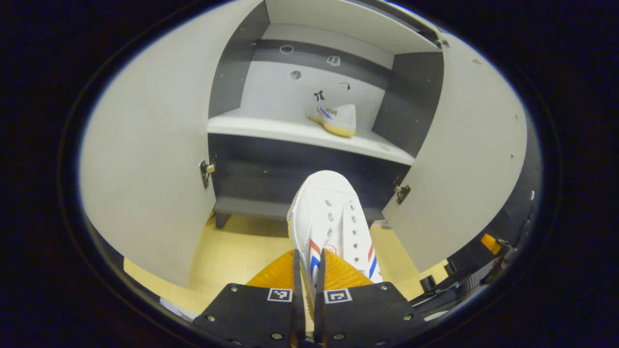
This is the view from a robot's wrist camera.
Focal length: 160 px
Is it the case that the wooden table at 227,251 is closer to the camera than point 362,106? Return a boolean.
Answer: True
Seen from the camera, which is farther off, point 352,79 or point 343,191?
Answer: Point 352,79.
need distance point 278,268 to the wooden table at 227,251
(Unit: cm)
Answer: 25.1cm.
